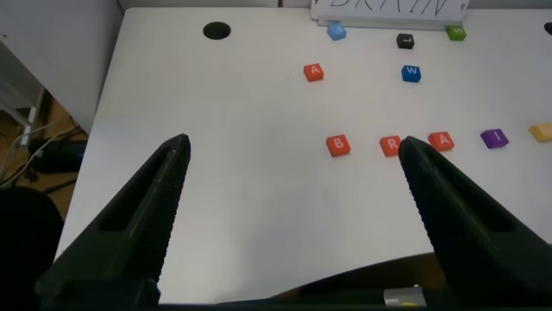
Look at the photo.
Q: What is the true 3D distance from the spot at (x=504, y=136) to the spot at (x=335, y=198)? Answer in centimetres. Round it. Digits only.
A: 33
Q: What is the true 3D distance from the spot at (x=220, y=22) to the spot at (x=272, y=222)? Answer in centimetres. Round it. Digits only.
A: 45
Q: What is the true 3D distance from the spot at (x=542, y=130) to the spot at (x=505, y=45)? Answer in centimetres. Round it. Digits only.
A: 25
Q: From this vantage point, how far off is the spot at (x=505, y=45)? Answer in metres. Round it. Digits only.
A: 0.62
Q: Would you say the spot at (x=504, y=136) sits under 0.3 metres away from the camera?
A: no
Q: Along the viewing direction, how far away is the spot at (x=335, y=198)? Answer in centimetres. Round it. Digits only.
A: 42
